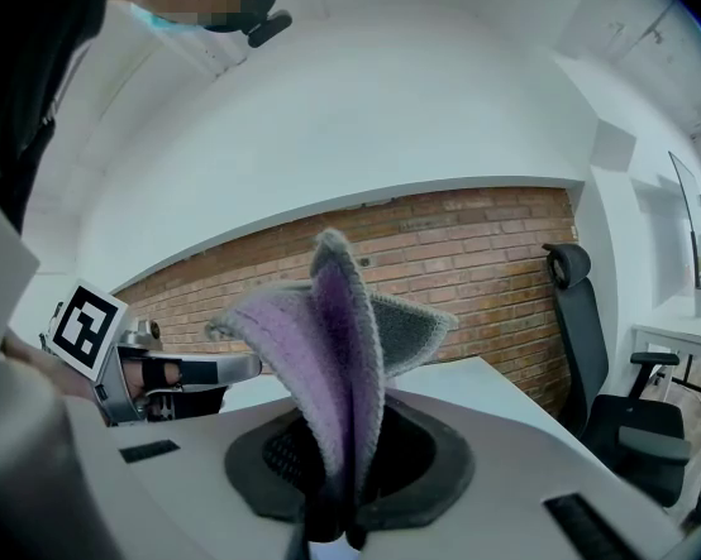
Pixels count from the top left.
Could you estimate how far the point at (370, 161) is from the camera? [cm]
About 62.8 cm
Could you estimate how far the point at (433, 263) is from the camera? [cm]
About 71.2 cm
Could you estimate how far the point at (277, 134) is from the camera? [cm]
About 70.0 cm
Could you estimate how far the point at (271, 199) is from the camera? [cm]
About 69.0 cm
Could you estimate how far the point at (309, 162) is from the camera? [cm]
About 66.9 cm
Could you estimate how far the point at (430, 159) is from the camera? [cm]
About 59.0 cm
